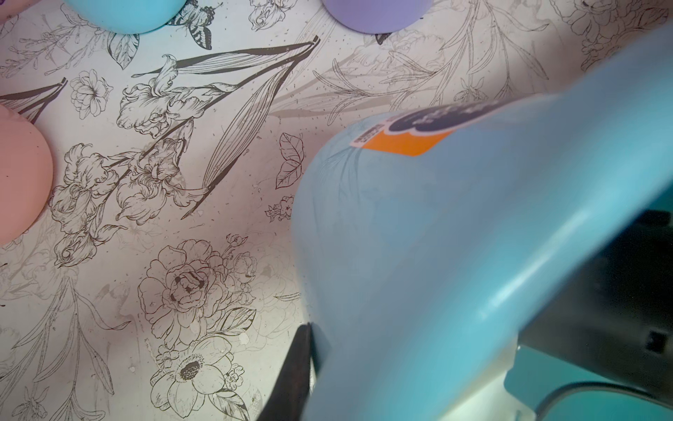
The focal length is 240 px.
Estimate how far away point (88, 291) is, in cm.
27.4
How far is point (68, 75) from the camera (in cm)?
31.4
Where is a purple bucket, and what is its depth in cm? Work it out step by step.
Location: (370, 16)
Edges: (333, 16), (421, 16)
Span in pixels = 421 − 333 = 88 px
Real span ≈ 11.1 cm
Distance from the camera = focal length × real span / span in pixels = 240 × 11.1 / 88 = 30.3 cm
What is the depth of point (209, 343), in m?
0.26
